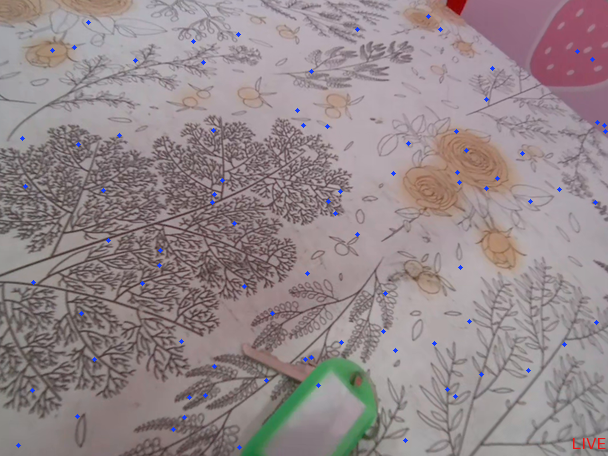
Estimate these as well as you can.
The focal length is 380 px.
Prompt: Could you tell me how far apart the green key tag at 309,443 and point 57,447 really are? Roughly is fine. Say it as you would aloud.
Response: Seven centimetres

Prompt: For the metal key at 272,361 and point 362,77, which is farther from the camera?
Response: Point 362,77

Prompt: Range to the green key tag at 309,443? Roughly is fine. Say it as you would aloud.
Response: Ten centimetres

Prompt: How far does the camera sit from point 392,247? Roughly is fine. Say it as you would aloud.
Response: Sixteen centimetres

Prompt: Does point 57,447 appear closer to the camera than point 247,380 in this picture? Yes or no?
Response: Yes

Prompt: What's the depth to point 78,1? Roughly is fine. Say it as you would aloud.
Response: Twenty-one centimetres

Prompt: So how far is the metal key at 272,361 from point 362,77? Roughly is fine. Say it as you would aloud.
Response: Seventeen centimetres

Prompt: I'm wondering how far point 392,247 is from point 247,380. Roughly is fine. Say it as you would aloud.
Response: Eight centimetres

